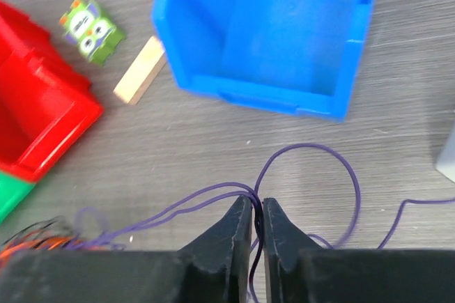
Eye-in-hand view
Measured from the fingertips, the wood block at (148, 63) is 253 mm away.
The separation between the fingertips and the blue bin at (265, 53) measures 212 mm.
